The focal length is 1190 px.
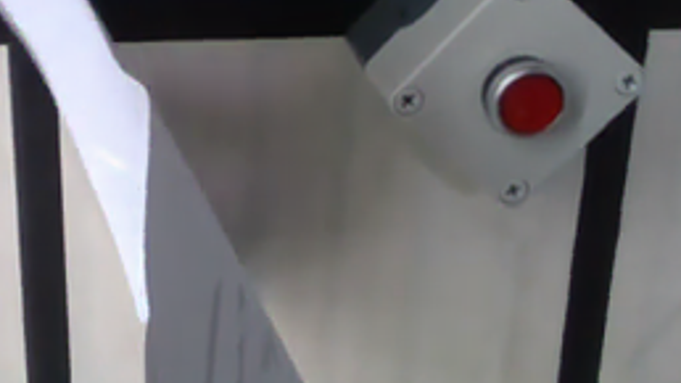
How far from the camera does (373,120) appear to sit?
55.1 cm

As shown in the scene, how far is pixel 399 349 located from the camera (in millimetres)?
609

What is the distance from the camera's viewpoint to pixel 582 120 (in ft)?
1.56

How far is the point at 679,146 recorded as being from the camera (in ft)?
1.94

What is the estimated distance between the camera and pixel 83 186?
1.755 feet

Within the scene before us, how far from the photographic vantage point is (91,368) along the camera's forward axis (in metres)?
0.58

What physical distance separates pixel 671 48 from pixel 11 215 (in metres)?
0.31

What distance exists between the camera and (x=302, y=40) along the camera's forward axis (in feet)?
1.73

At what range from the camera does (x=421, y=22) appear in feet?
1.56

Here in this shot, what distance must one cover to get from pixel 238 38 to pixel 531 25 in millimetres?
132

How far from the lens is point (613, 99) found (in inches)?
18.78

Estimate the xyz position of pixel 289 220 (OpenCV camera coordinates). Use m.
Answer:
(-0.024, 0.014, 0.565)

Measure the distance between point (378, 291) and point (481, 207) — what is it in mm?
64

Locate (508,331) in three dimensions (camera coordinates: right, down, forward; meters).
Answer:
(0.082, 0.069, 0.617)

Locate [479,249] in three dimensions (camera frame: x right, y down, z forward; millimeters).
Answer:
(66, 27, 593)

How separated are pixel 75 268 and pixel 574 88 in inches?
9.42
